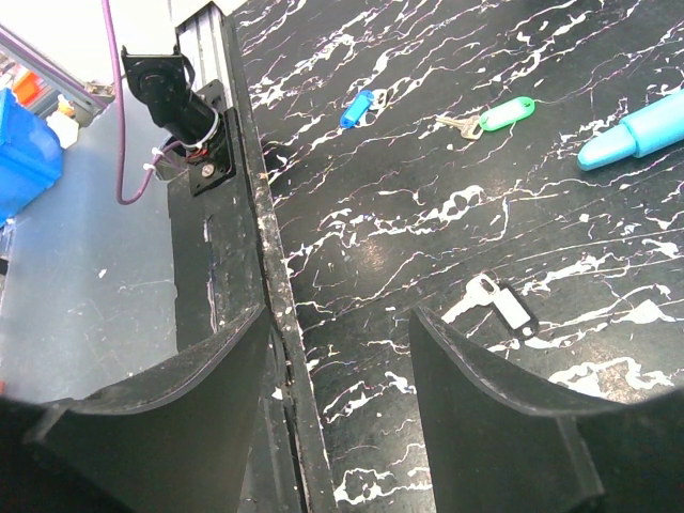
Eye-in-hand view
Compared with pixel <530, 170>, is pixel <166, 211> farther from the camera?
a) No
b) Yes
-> b)
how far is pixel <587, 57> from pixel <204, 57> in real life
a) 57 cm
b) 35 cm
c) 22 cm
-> a)
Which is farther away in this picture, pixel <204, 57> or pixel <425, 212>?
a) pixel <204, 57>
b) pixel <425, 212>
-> a)
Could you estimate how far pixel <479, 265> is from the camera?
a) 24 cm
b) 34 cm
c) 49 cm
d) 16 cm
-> b)
